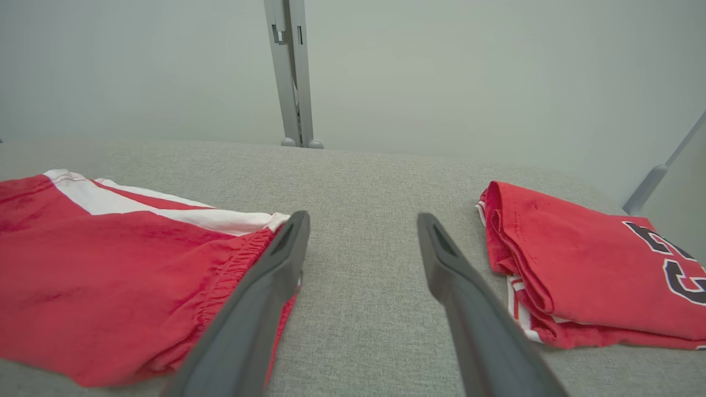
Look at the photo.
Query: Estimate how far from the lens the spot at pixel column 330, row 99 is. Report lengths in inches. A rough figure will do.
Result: Somewhere near 26 in.
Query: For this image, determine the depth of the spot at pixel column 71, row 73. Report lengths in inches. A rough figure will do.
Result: It's about 26 in away.
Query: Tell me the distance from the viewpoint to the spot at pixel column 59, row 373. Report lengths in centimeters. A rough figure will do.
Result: Looks like 17 cm.
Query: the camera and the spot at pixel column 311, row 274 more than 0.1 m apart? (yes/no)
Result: Yes.
